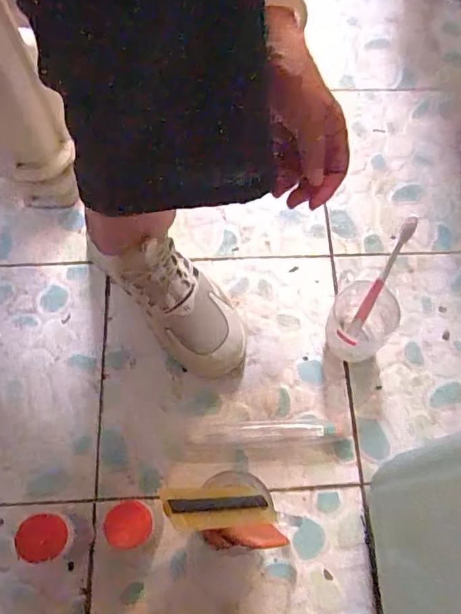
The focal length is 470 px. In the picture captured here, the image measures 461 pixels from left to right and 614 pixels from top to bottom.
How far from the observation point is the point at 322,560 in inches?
19.31

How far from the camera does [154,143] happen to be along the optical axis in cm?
41.1

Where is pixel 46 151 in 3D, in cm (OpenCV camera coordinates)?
(-22.4, -18.8, 60.9)

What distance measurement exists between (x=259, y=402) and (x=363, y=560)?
0.207 m

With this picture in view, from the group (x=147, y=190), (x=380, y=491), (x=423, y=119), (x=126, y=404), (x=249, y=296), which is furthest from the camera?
(x=423, y=119)

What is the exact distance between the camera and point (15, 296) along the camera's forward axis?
2.056 feet

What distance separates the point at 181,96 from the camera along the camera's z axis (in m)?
0.374

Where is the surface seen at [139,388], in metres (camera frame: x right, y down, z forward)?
(-0.110, 0.100, 0.574)

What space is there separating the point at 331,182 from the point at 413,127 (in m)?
0.369

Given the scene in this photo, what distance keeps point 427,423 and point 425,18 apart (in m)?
0.679

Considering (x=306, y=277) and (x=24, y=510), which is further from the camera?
(x=306, y=277)

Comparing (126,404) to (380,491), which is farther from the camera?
(126,404)

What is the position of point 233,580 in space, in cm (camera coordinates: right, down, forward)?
(0.3, 29.1, 48.3)

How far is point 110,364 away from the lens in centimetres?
58.6

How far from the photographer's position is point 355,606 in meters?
0.468

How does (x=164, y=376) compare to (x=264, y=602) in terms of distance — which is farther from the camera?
(x=164, y=376)

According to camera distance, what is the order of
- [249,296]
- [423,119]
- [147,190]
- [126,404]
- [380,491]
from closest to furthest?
1. [147,190]
2. [380,491]
3. [126,404]
4. [249,296]
5. [423,119]

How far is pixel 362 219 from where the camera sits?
0.673 metres

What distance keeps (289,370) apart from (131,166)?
29.8 centimetres

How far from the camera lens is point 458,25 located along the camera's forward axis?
2.564ft

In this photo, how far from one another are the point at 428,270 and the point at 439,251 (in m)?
0.034

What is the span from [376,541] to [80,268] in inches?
19.26

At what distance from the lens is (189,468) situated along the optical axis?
531 millimetres
